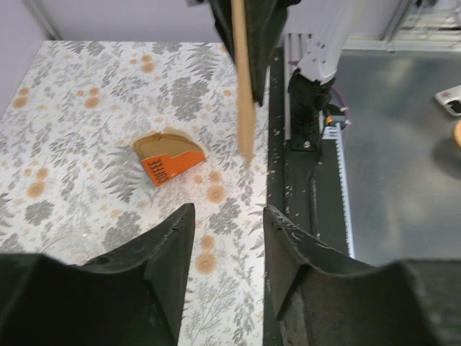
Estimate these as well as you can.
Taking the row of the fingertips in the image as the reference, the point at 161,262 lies below it.
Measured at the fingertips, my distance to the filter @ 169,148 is 16.8 inches.
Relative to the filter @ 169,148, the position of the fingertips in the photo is lower.
